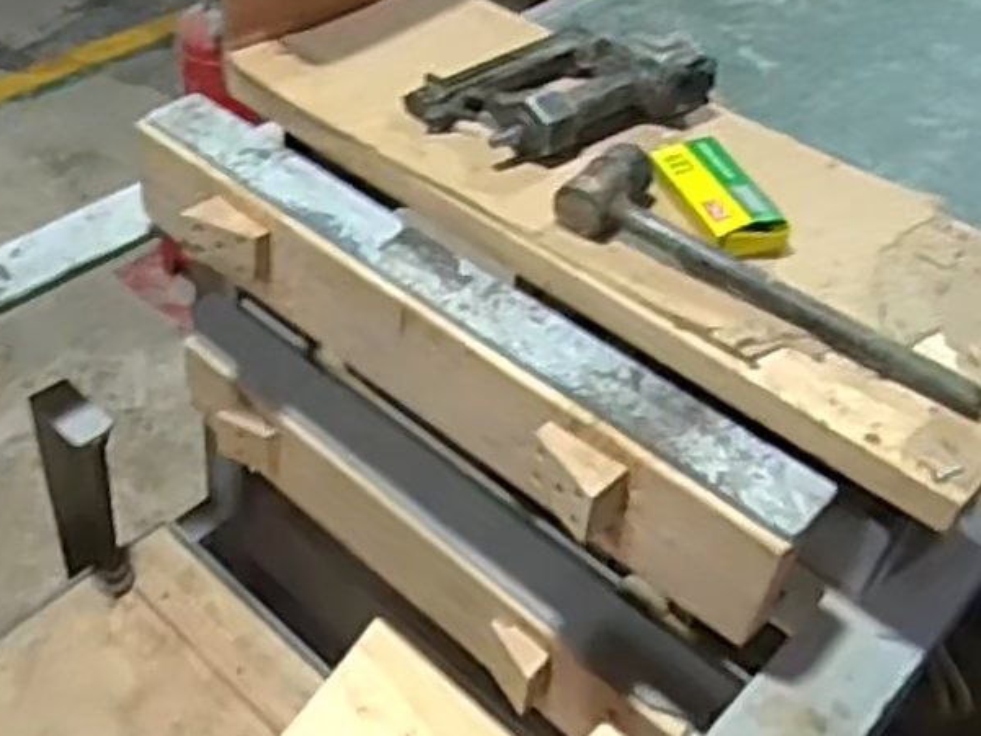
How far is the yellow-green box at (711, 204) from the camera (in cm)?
91.9
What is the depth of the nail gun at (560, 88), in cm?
102.1
